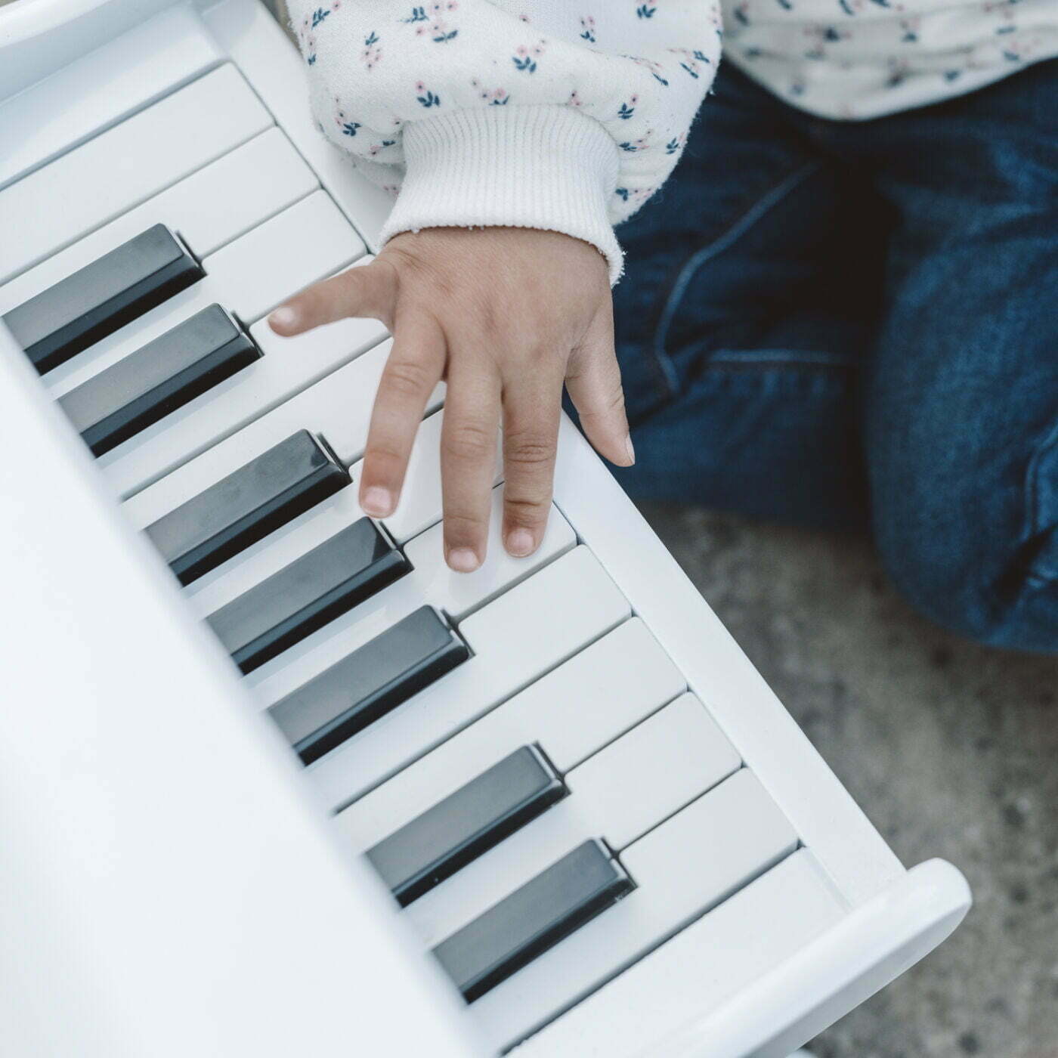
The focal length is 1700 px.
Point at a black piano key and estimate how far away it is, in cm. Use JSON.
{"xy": [245, 505], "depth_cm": 42.9}
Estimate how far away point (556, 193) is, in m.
0.48
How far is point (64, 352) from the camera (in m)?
0.44
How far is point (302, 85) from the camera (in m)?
0.47
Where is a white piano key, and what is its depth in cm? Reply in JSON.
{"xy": [525, 722], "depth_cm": 42.2}
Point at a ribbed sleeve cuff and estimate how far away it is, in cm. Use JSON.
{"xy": [510, 174], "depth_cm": 47.5}
